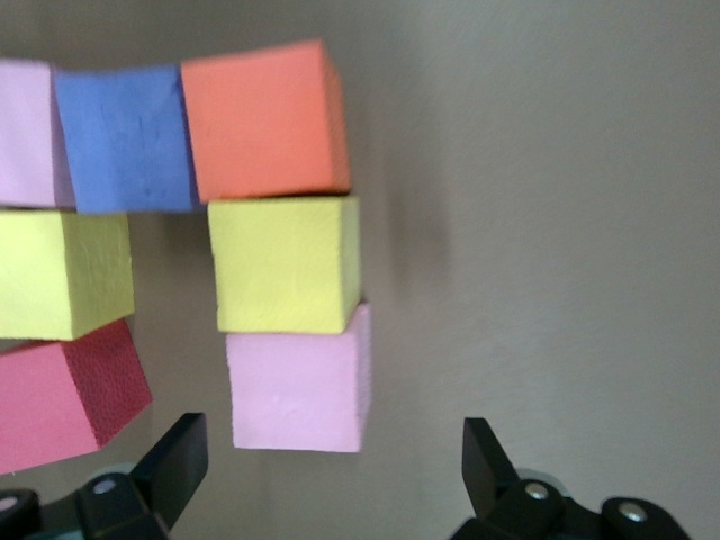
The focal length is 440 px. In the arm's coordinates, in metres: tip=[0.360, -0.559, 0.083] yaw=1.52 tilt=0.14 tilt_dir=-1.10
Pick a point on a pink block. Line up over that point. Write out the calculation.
Pink block: at (71, 394)
Going straight down, the gripper lands at: (350, 397)
Error right in the image ≈ -0.145 m
Error up in the image ≈ -0.004 m
Image right, in the arm's axes = (cos(yaw), sin(yaw)) = (cos(1.52), sin(1.52)) = (0.051, 0.999)
Image up, in the arm's axes = (-sin(yaw), cos(yaw)) = (-0.999, 0.051)
Move = error right × image right + error up × image up = -0.145 × (0.051, 0.999) + (-0.004) × (-0.999, 0.051) = (-0.003, -0.145) m
Target = tip + move = (0.360, -0.559) + (-0.003, -0.145) = (0.357, -0.704) m
Length of the move = √((-0.003)² + (-0.145)²) = 0.145 m
Lined up before the move (within 0.02 m)? 0.145 ≥ 0.02, so no
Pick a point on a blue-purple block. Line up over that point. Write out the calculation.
Blue-purple block: at (124, 118)
Going straight down, the gripper lands at: (350, 397)
Error right in the image ≈ -0.100 m
Error up in the image ≈ 0.128 m
Image right, in the arm's axes = (cos(yaw), sin(yaw)) = (cos(1.52), sin(1.52)) = (0.051, 0.999)
Image up, in the arm's axes = (-sin(yaw), cos(yaw)) = (-0.999, 0.051)
Move = error right × image right + error up × image up = -0.100 × (0.051, 0.999) + 0.128 × (-0.999, 0.051) = (-0.133, -0.093) m
Target = tip + move = (0.360, -0.559) + (-0.133, -0.093) = (0.227, -0.652) m
Length of the move = √((-0.133)² + (-0.093)²) = 0.162 m
Lined up before the move (within 0.02 m)? 0.162 ≥ 0.02, so no
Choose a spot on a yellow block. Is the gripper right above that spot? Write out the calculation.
Yellow block: at (286, 253)
Going straight down, the gripper lands at: (350, 397)
Error right in the image ≈ -0.026 m
Error up in the image ≈ 0.067 m
Image right, in the arm's axes = (cos(yaw), sin(yaw)) = (cos(1.52), sin(1.52)) = (0.051, 0.999)
Image up, in the arm's axes = (-sin(yaw), cos(yaw)) = (-0.999, 0.051)
Move = error right × image right + error up × image up = -0.026 × (0.051, 0.999) + 0.067 × (-0.999, 0.051) = (-0.068, -0.023) m
Target = tip + move = (0.360, -0.559) + (-0.068, -0.023) = (0.292, -0.582) m
Length of the move = √((-0.068)² + (-0.023)²) = 0.072 m
Lined up (within 0.02 m)? 0.072 ≥ 0.02, so no
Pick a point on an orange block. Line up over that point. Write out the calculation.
Orange block: at (266, 118)
Going straight down, the gripper lands at: (350, 397)
Error right in the image ≈ -0.033 m
Error up in the image ≈ 0.124 m
Image right, in the arm's axes = (cos(yaw), sin(yaw)) = (cos(1.52), sin(1.52)) = (0.051, 0.999)
Image up, in the arm's axes = (-sin(yaw), cos(yaw)) = (-0.999, 0.051)
Move = error right × image right + error up × image up = -0.033 × (0.051, 0.999) + 0.124 × (-0.999, 0.051) = (-0.126, -0.027) m
Target = tip + move = (0.360, -0.559) + (-0.126, -0.027) = (0.234, -0.586) m
Length of the move = √((-0.126)² + (-0.027)²) = 0.129 m
Lined up before the move (within 0.02 m)? 0.129 ≥ 0.02, so no
